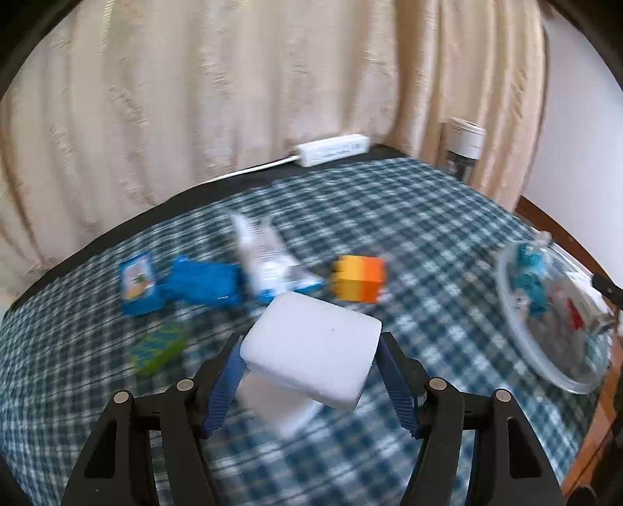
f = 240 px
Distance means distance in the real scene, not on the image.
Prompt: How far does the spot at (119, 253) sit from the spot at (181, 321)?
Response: 22.2 centimeters.

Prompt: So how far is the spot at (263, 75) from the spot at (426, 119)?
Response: 42.6 centimeters.

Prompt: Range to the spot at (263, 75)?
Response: 31.5 centimeters.

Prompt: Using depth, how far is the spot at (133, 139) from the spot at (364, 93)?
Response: 47.2 centimeters.

